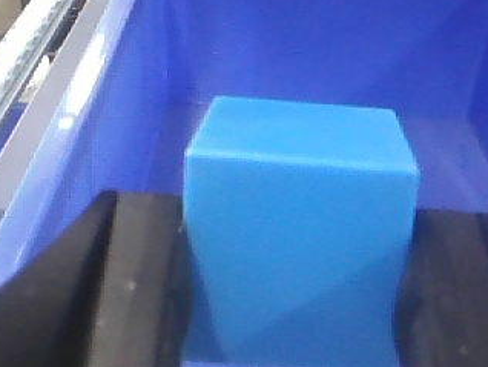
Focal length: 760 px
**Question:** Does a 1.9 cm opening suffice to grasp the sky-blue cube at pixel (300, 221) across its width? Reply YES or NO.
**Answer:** NO

